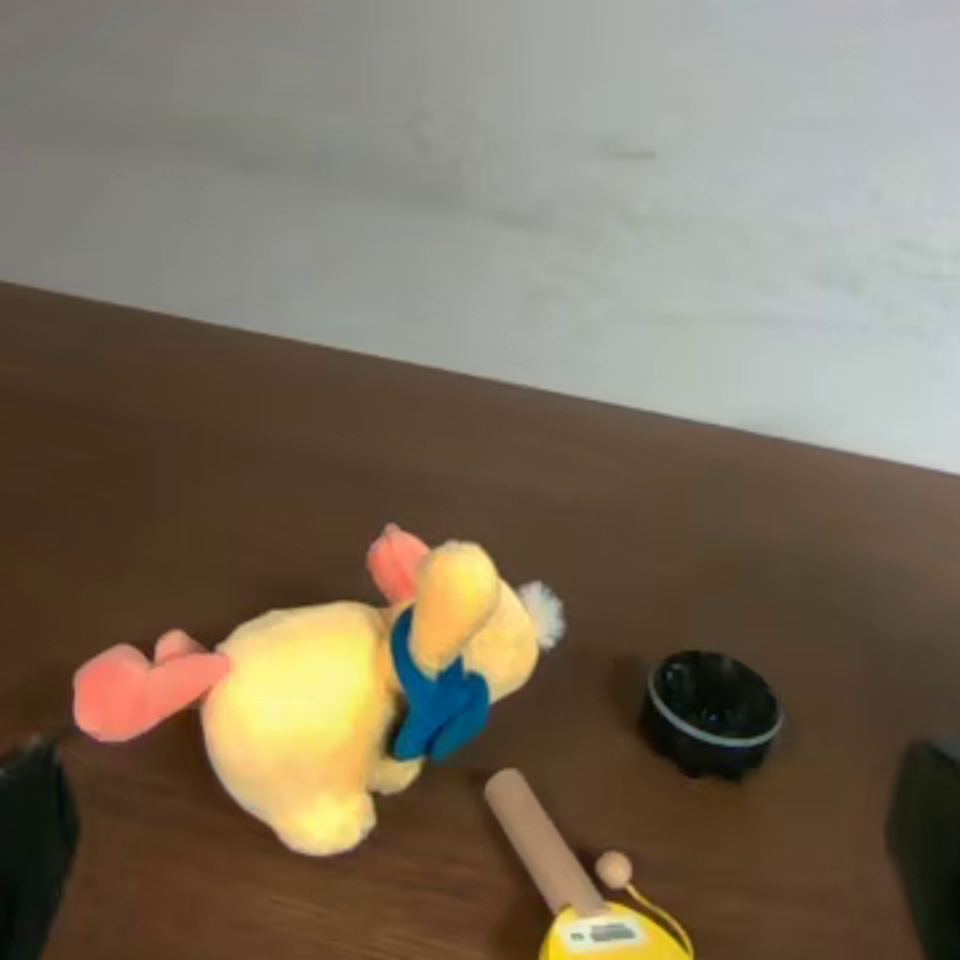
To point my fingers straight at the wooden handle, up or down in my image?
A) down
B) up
A)
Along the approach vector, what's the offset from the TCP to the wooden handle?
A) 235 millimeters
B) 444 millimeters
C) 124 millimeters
C)
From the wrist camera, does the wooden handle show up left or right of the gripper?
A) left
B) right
B)
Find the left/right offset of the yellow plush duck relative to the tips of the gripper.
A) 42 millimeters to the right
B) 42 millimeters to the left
B)
